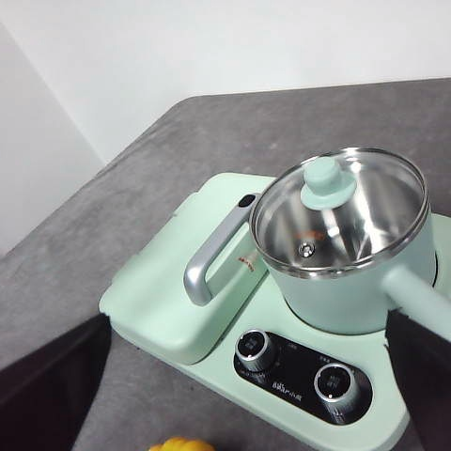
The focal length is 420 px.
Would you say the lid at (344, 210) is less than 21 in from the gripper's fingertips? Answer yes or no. yes
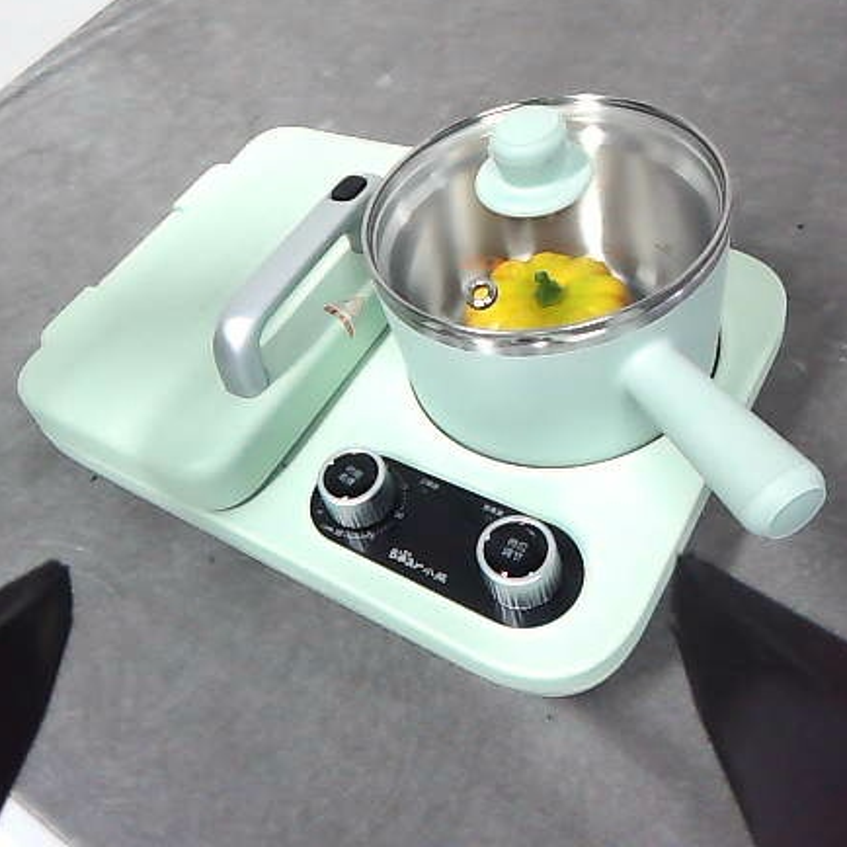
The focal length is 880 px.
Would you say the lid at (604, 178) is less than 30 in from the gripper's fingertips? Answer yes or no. yes
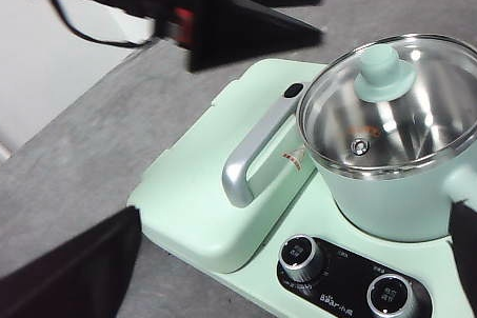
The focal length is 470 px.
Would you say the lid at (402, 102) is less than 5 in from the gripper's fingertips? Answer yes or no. no
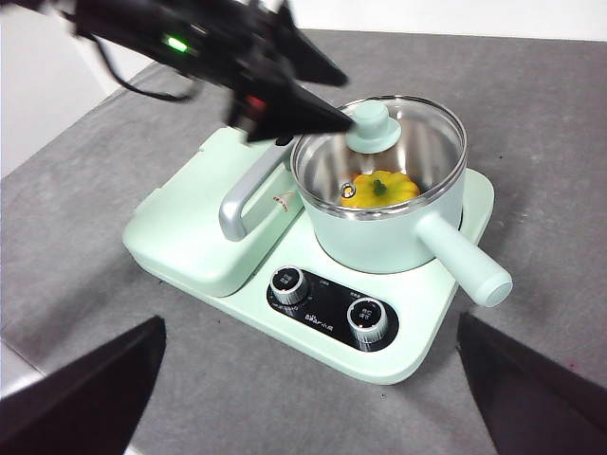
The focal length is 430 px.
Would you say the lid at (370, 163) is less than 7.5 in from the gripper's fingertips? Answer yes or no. no
